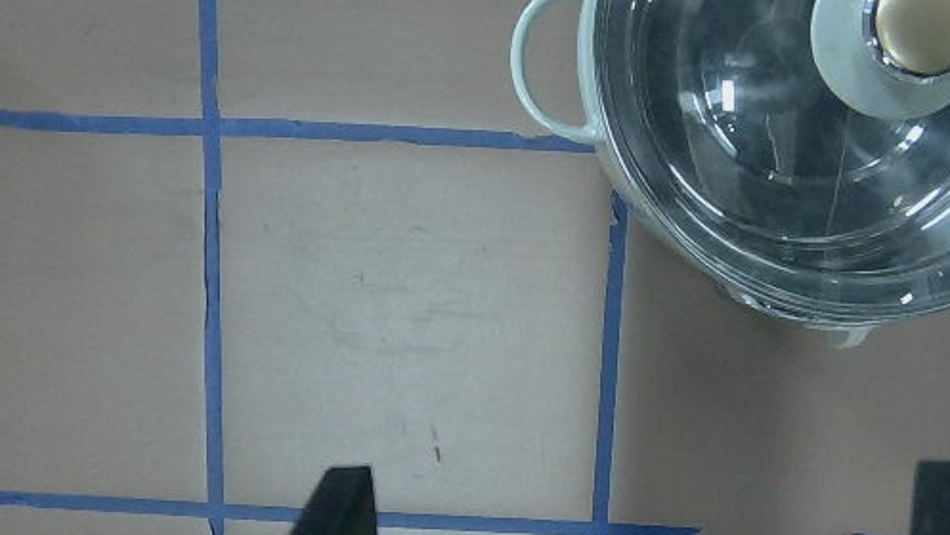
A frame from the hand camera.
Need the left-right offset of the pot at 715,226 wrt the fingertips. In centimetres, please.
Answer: For the pot at 715,226: 4.6 centimetres right.
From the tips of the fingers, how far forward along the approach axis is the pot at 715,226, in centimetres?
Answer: 25.6 centimetres.
